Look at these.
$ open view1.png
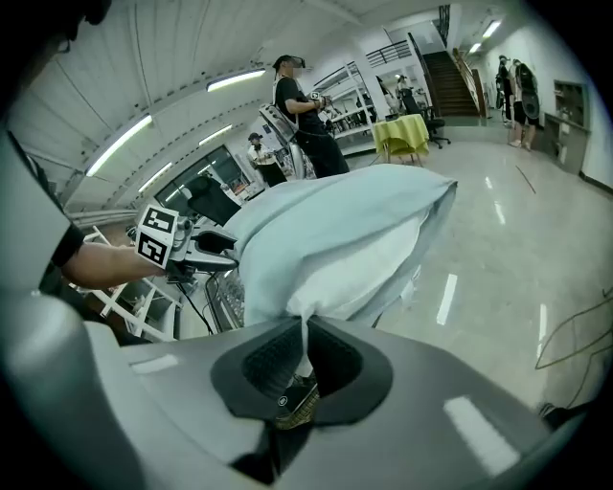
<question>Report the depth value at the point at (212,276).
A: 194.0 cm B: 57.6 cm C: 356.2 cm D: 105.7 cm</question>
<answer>B</answer>
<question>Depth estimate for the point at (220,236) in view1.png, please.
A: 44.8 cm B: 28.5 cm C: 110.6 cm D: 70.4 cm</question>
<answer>B</answer>
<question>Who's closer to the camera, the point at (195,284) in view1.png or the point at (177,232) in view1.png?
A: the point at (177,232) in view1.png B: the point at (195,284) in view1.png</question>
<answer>A</answer>
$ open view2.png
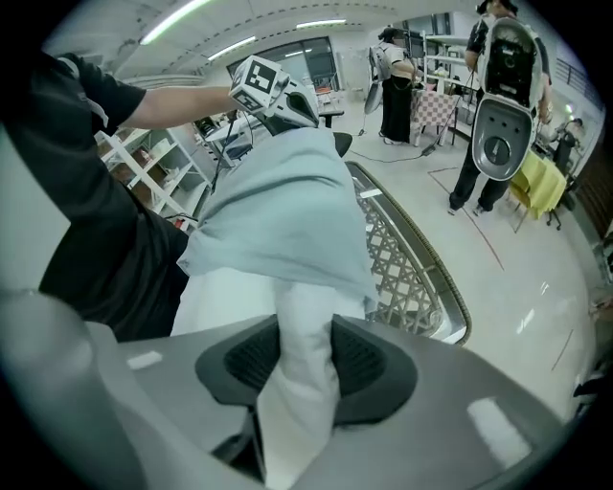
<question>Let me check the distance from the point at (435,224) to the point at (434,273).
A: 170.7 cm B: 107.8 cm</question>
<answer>B</answer>
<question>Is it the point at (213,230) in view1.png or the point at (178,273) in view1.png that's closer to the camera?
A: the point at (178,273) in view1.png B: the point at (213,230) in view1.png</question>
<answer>A</answer>
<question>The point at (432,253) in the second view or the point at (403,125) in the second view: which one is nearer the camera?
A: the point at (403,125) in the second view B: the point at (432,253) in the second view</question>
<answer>B</answer>
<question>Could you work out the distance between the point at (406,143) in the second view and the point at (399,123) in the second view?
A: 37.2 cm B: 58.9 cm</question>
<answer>A</answer>
